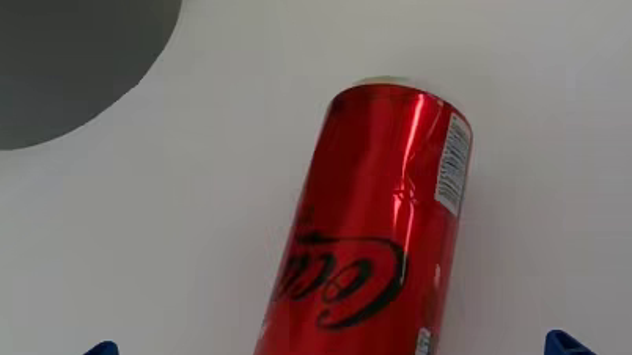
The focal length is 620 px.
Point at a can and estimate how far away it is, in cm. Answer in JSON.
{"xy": [356, 307], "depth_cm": 16.6}
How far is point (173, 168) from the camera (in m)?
0.274
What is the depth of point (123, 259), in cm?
25.7
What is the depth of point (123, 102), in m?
0.304
